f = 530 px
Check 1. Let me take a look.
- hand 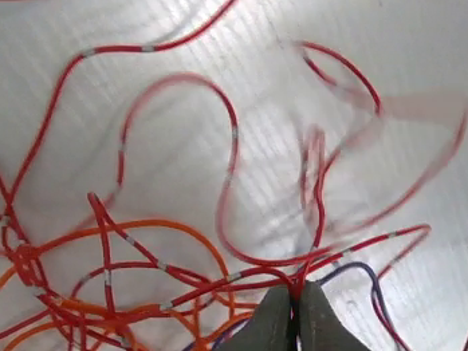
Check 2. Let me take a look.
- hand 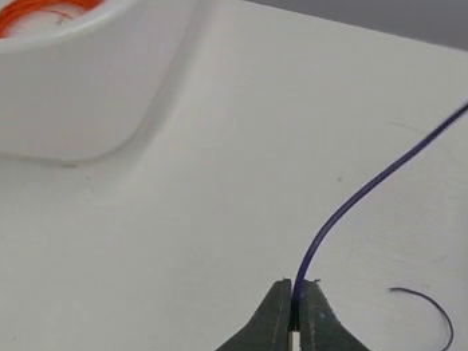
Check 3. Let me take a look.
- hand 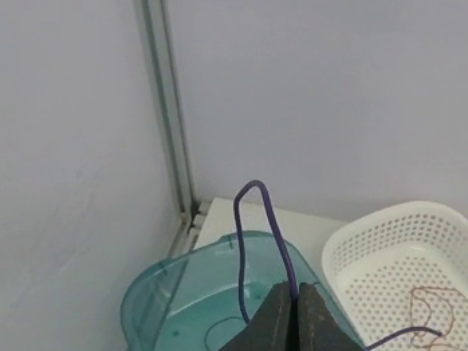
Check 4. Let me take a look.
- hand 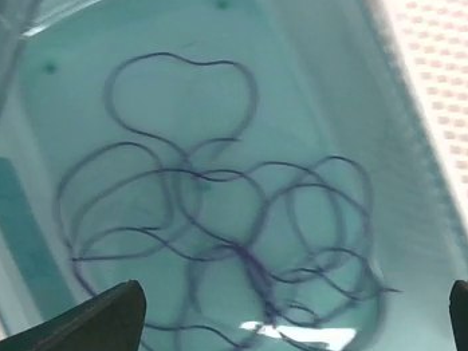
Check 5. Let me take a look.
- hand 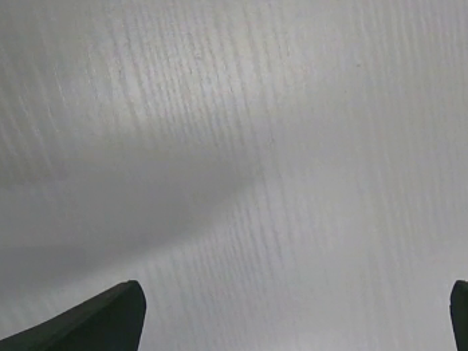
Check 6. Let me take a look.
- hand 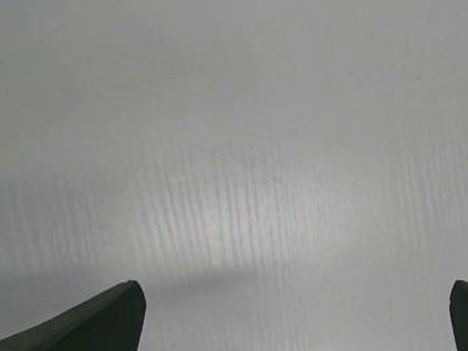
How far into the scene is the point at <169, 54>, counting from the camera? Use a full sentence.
Seen from the camera, the point at <169, 54> lies at a depth of 25.2 centimetres.
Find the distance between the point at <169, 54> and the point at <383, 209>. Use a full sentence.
The segment joining the point at <169, 54> and the point at <383, 209> has a length of 13.0 centimetres.
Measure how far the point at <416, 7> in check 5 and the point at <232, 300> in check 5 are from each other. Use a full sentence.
The Euclidean distance from the point at <416, 7> in check 5 to the point at <232, 300> in check 5 measures 14.1 centimetres.
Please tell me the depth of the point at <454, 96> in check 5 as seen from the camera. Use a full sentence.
As far as I can tell, the point at <454, 96> in check 5 is 22.8 centimetres from the camera.
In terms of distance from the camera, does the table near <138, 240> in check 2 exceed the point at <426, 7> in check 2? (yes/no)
No.
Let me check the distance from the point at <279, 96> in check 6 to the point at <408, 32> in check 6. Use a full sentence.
The point at <279, 96> in check 6 and the point at <408, 32> in check 6 are 8.5 centimetres apart.
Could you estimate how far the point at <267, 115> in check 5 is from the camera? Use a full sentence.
The point at <267, 115> in check 5 sits 20.3 centimetres from the camera.
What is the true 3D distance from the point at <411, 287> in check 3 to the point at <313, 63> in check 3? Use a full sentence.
Measured in 3D, the distance from the point at <411, 287> in check 3 to the point at <313, 63> in check 3 is 36.0 centimetres.
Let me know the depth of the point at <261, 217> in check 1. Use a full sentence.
In camera coordinates, the point at <261, 217> in check 1 has a depth of 17.0 centimetres.
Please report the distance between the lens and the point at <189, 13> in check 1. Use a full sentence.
The camera's distance to the point at <189, 13> in check 1 comes out to 14.8 centimetres.
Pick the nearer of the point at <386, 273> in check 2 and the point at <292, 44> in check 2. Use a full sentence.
Looking at the point at <386, 273> in check 2 and the point at <292, 44> in check 2, the camera sits closer to the point at <386, 273> in check 2.
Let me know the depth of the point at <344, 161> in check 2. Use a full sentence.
The point at <344, 161> in check 2 has a depth from the camera of 47.9 centimetres.
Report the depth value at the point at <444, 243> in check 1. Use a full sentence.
The camera's distance to the point at <444, 243> in check 1 comes out to 19.1 centimetres.
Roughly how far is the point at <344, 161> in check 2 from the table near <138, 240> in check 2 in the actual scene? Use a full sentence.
The point at <344, 161> in check 2 and the table near <138, 240> in check 2 sit about 19.3 centimetres from each other.
